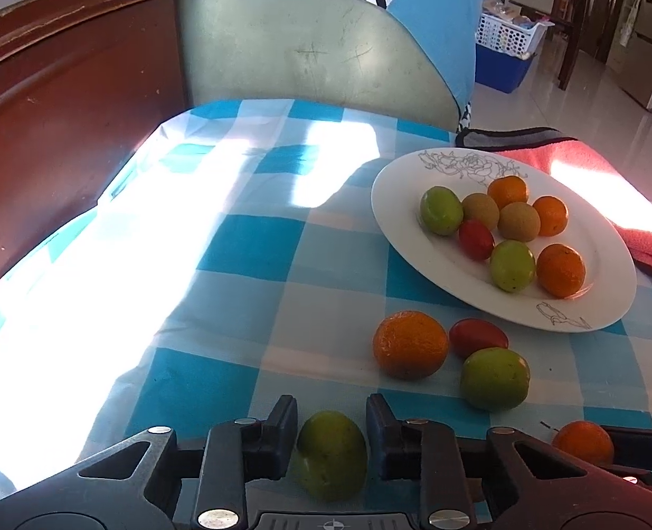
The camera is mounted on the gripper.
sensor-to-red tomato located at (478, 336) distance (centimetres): 18
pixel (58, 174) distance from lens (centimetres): 24
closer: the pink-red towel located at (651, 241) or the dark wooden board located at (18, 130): dark wooden board
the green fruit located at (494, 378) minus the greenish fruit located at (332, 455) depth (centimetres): 3
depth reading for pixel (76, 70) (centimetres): 23
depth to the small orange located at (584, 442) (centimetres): 13
